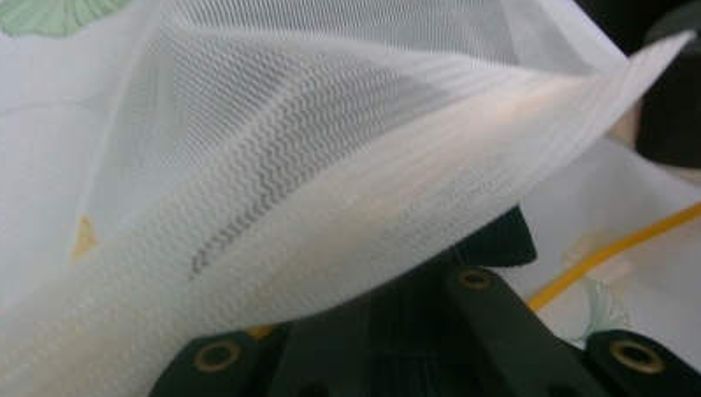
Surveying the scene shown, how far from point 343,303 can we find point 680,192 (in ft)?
0.86

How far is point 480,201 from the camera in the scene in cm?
8.0

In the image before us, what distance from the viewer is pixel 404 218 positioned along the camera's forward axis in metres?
0.08

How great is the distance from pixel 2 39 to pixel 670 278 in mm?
322

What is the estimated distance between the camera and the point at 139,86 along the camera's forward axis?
142mm

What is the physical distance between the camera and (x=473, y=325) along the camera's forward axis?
62 millimetres

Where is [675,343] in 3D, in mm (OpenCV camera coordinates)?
(159, 71, 186)

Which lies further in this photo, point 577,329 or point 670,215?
point 670,215

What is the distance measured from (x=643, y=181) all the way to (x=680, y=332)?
0.09 m

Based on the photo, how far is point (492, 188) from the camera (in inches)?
3.16

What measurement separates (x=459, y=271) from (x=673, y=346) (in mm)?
182

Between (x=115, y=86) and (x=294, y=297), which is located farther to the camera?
(x=115, y=86)

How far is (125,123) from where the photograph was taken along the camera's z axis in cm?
13.3

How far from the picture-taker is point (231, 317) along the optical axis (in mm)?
71

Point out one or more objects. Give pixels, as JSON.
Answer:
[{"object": "sheer white mesh cloth", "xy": [311, 160]}]

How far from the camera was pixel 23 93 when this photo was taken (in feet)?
0.44

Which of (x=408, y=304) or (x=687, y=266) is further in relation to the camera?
(x=687, y=266)

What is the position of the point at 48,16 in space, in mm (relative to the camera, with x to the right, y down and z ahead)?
(-122, -73, 152)
